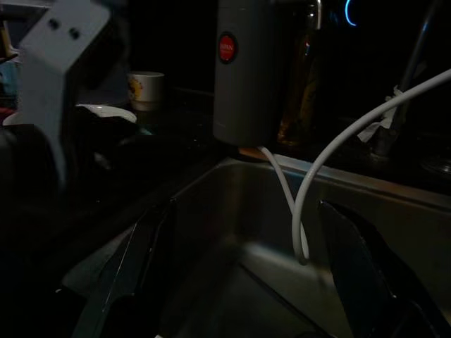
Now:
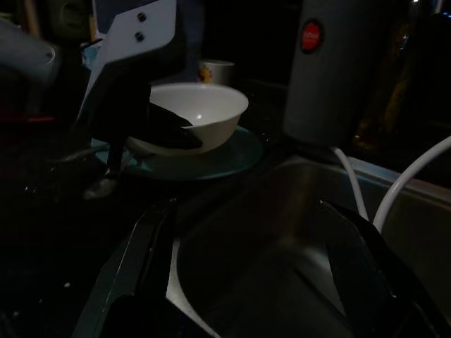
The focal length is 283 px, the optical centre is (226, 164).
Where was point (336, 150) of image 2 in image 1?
[263, 149]
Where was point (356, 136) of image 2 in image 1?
[280, 135]
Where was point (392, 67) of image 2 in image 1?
[300, 72]
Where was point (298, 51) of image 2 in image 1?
[218, 61]
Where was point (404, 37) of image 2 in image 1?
[307, 45]
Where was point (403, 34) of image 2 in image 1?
[305, 42]
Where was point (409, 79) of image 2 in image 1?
[315, 81]
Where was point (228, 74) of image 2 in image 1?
[159, 85]
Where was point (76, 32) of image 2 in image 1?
out of view
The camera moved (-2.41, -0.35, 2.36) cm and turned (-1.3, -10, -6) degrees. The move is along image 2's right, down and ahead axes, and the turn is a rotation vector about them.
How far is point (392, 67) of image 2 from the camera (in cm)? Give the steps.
In image 1: (300, 72)
Lens distortion: small
Without the rotation = (300, 72) rotated by (1.3, 10, 6) degrees = (367, 70)
Parallax in x = 367 - 392 = -25 px
Pixels from centre = 367 - 226 = 141 px
Depth = (focal length * move right - pixels from centre * move ahead) / parallax = (283 * (-2.41) - 141 * 2.36) / (-25) = (-682.03 - 332.76) / (-25) = -1014.79 / (-25) = 40.6 cm
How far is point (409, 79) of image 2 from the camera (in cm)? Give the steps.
In image 1: (315, 81)
Lens distortion: small
Without the rotation = (315, 81) rotated by (1.3, 10, 6) degrees = (383, 81)
Parallax in x = 383 - 409 = -26 px
Pixels from centre = 383 - 226 = 157 px
Depth = (focal length * move right - pixels from centre * move ahead) / parallax = (283 * (-2.41) - 157 * 2.36) / (-26) = (-682.03 - 370.52) / (-26) = -1052.55 / (-26) = 40.5 cm
